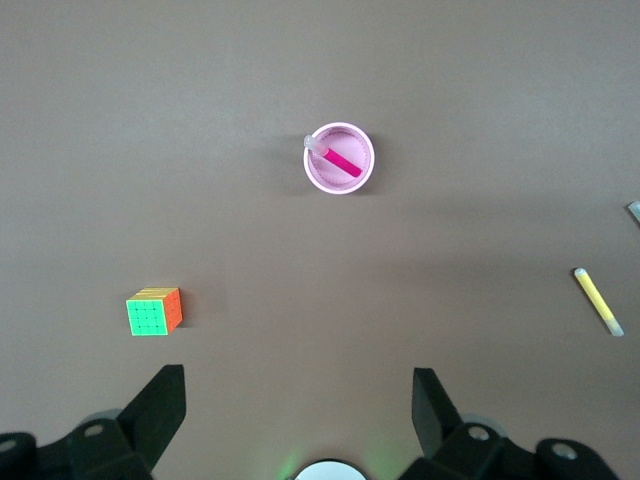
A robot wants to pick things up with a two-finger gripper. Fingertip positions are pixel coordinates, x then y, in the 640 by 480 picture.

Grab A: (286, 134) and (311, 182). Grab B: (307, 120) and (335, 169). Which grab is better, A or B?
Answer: B

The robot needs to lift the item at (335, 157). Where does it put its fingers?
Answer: [[294, 170], [345, 152]]

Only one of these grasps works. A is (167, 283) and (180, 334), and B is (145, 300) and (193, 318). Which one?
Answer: A

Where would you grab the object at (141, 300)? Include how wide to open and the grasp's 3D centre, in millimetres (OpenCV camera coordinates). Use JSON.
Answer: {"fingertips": [[154, 284], [180, 331]], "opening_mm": 88, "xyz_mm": [-249, 103, 621]}

